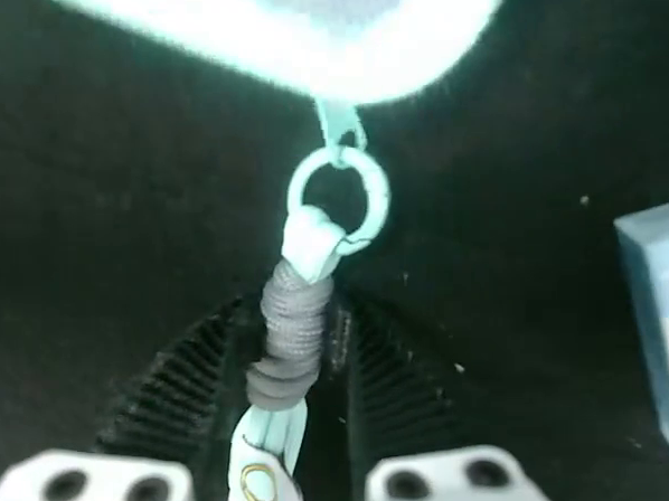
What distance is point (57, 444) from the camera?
0.147 meters

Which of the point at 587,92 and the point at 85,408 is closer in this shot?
the point at 587,92

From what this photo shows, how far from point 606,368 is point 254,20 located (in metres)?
0.108

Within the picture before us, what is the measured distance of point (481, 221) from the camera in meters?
0.109

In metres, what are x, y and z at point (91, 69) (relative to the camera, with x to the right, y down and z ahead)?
(-0.050, -0.037, 0.103)

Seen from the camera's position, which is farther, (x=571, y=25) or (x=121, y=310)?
(x=121, y=310)

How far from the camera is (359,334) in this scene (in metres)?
0.111

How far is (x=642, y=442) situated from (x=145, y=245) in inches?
5.08

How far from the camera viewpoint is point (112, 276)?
0.400ft

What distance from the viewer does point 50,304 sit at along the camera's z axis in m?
0.127

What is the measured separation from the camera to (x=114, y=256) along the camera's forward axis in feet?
0.392

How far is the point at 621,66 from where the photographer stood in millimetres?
95

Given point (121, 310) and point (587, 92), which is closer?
point (587, 92)

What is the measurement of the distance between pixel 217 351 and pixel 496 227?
6.4cm

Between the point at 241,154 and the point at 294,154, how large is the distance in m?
0.012

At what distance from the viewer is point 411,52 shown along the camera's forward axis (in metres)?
0.096

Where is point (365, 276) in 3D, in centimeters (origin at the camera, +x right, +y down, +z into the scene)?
(0.7, 0.6, 11.5)

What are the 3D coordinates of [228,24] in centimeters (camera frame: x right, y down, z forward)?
(-2.0, -4.4, 9.7)

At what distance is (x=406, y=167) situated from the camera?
10.5 centimetres

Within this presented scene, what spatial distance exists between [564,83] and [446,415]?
65mm
